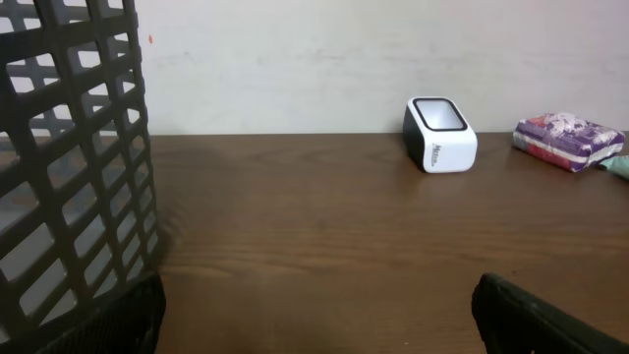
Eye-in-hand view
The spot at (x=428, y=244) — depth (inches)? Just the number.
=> 14.4
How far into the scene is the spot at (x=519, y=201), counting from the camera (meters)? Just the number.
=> 0.447
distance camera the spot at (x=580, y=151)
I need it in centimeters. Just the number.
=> 49.8
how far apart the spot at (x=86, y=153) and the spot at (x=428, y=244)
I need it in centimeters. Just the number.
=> 33.1
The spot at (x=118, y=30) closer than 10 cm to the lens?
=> No.
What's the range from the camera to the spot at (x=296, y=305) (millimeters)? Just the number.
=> 291
